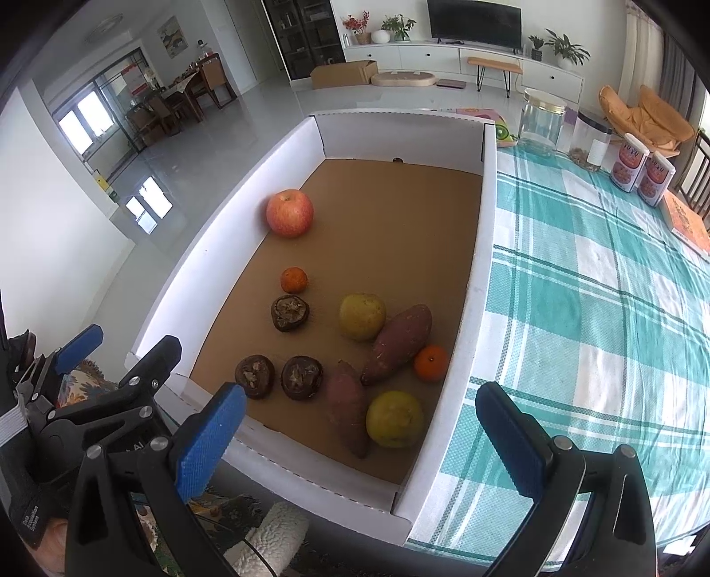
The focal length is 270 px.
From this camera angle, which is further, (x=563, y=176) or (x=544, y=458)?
(x=563, y=176)

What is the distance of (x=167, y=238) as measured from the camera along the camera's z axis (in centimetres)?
149.0

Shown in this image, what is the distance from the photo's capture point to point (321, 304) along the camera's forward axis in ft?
1.018

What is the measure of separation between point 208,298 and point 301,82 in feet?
10.859

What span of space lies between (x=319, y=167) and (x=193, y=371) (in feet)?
1.279

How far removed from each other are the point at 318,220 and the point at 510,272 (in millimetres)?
269

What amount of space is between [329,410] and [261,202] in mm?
290

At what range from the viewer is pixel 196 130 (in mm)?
2514

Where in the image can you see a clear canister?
[593,140]

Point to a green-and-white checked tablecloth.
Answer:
[598,310]

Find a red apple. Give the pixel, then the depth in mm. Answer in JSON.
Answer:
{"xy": [289, 212], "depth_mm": 330}

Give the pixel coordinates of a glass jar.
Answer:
[541, 121]

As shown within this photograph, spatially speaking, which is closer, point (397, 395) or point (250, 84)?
point (397, 395)

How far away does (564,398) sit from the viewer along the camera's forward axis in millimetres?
213

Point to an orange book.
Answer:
(685,224)

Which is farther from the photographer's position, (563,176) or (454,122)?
(563,176)

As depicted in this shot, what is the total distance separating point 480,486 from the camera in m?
0.195

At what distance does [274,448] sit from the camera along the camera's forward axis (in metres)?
0.190

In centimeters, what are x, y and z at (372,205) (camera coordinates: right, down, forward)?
(1.9, -14.2, 37.3)

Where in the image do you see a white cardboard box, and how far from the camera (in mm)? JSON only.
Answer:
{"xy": [486, 248], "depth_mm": 198}

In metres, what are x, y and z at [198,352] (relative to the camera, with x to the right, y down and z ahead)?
(-0.208, 0.061, 0.306)

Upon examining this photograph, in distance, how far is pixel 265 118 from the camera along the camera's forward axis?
6.743 feet

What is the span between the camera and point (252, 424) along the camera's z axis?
0.798 feet
